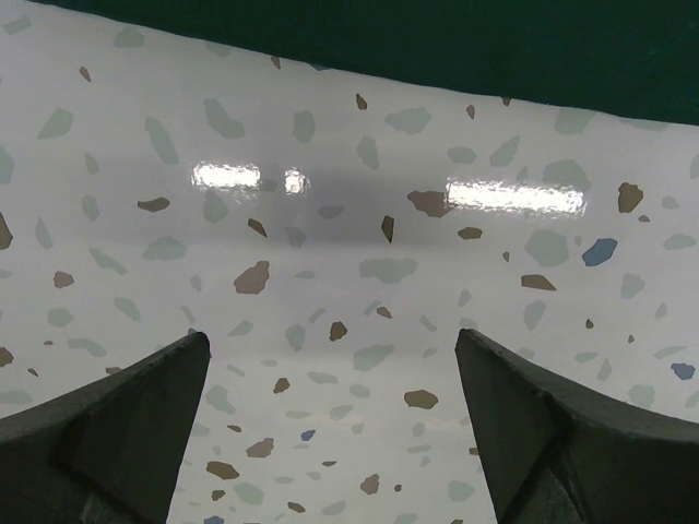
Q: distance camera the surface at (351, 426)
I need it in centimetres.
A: 24.6 centimetres from the camera.
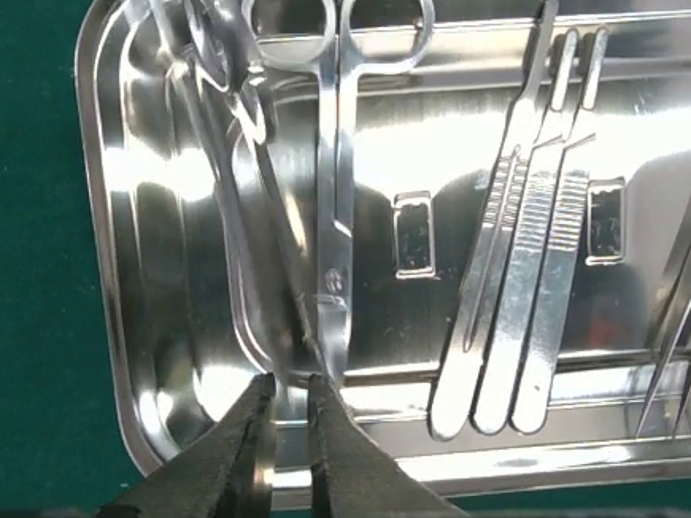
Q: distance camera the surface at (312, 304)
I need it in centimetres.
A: 19.2 centimetres from the camera.
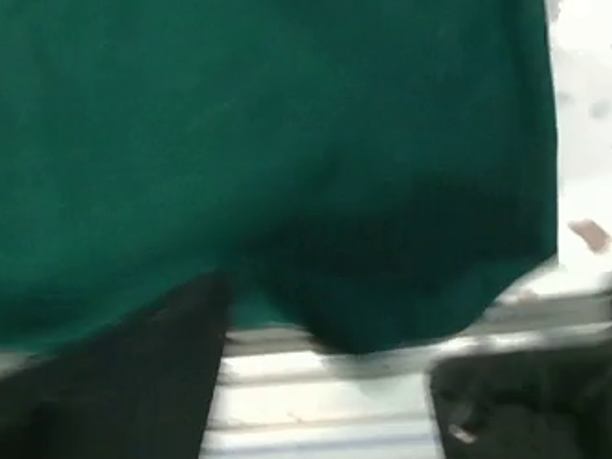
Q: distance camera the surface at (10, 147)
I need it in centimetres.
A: 33.7 centimetres from the camera.
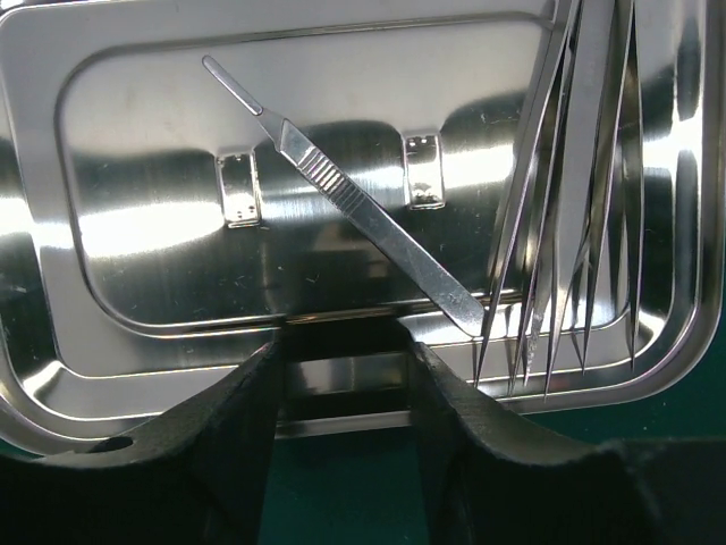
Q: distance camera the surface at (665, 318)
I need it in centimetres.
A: 14.9 centimetres from the camera.
